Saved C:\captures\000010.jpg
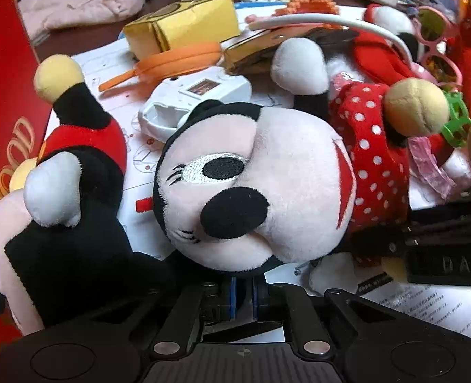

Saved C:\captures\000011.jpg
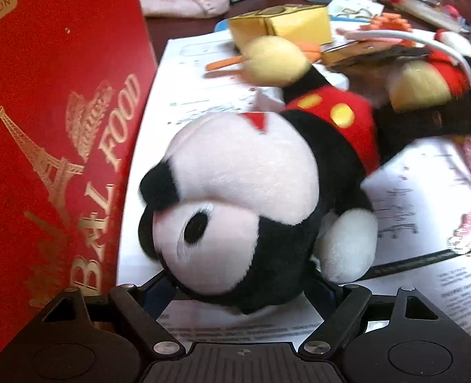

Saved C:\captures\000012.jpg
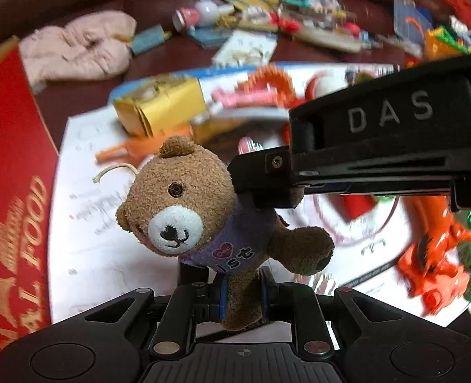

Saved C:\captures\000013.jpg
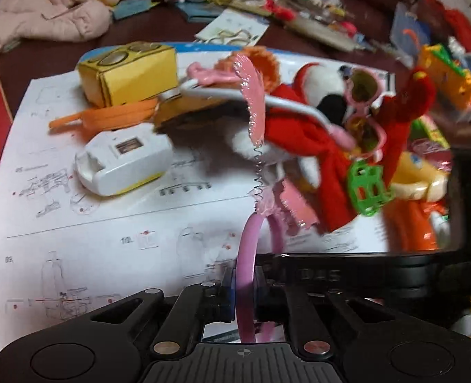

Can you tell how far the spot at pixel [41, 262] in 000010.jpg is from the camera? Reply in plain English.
The spot at pixel [41, 262] in 000010.jpg is at a depth of 8.8 cm.
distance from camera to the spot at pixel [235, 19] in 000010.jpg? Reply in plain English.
The distance between the lens and the spot at pixel [235, 19] in 000010.jpg is 24.8 cm.
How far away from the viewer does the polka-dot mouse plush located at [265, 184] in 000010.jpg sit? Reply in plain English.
The polka-dot mouse plush located at [265, 184] in 000010.jpg lies at roughly 10.2 cm from the camera.
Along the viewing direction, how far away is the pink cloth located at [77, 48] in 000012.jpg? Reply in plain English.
Looking through the camera, the pink cloth located at [77, 48] in 000012.jpg is about 63.7 cm away.
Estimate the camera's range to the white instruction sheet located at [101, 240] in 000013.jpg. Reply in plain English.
In camera coordinates, the white instruction sheet located at [101, 240] in 000013.jpg has a depth of 21.5 cm.
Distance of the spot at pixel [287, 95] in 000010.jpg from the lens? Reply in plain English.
Relative to the camera, the spot at pixel [287, 95] in 000010.jpg sits at a depth of 25.4 cm.
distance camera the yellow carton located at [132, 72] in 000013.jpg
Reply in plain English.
The yellow carton located at [132, 72] in 000013.jpg has a depth from the camera of 24.6 cm.
